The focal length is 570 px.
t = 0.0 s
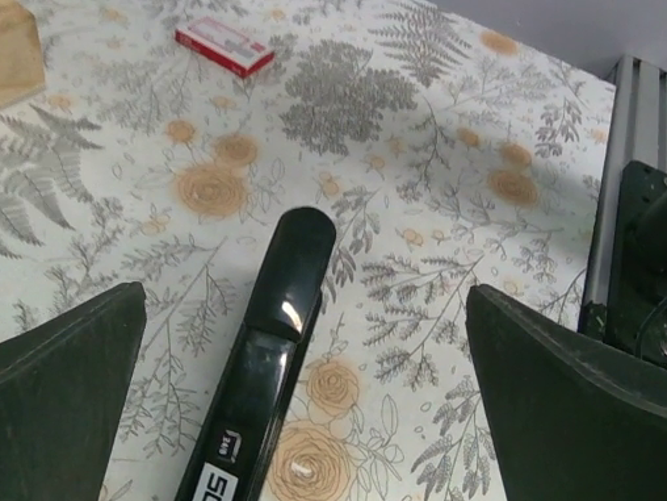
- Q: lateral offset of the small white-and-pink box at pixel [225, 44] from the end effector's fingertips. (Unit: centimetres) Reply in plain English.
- Close to 6.8 cm to the left.
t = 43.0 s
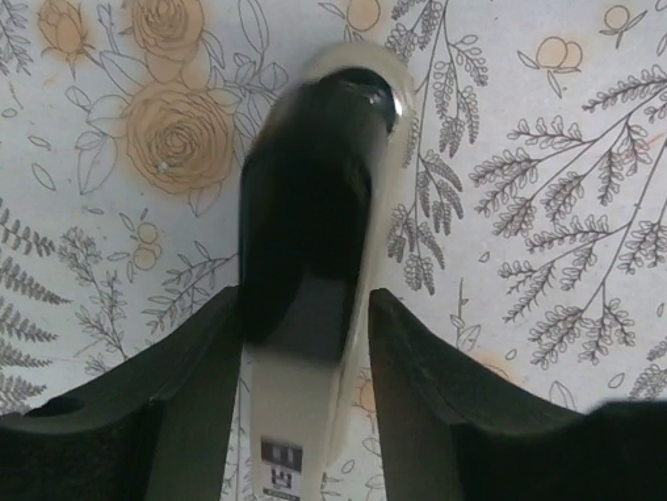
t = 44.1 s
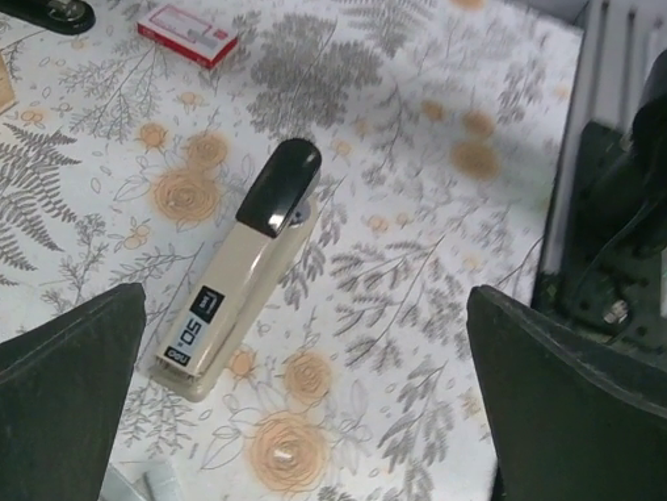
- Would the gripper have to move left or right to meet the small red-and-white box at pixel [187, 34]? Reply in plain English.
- It's left for the small red-and-white box at pixel [187, 34].
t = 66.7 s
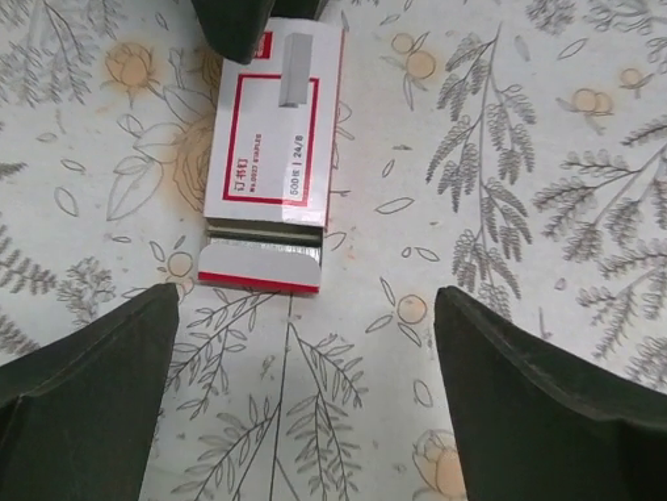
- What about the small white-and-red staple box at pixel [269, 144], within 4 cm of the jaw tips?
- no
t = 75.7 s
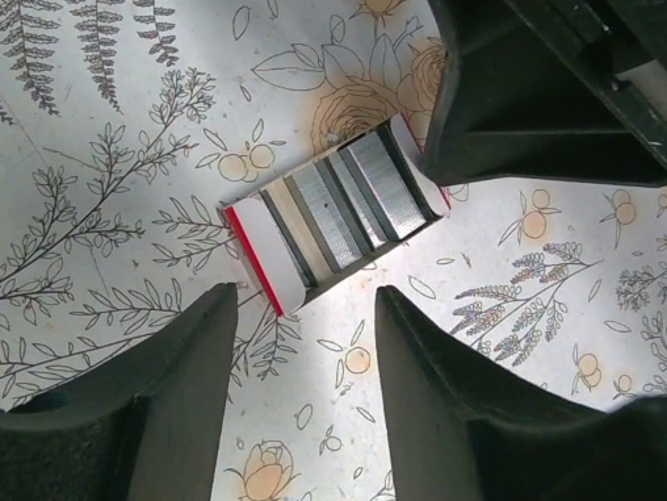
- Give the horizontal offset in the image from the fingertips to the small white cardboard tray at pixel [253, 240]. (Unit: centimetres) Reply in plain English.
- Roughly 1.7 cm to the left.
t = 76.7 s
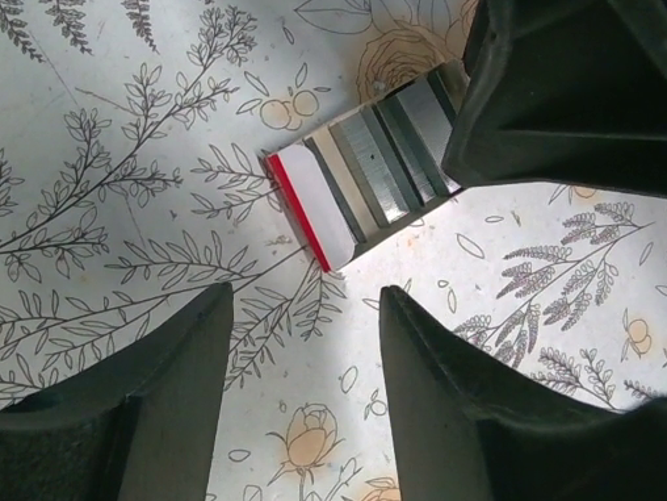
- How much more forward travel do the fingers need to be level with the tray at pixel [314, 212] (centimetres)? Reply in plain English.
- Around 2.6 cm to go.
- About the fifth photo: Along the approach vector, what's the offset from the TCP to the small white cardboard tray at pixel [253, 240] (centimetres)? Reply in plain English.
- It's 2.6 cm.
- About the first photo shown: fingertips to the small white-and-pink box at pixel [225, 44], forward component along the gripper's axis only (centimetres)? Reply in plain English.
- I'd say 30.4 cm.
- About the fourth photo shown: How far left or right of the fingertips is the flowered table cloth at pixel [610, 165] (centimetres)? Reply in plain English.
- I'd say 10.3 cm to the right.
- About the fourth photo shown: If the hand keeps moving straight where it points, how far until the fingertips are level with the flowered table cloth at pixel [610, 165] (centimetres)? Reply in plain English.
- 5.8 cm or so.
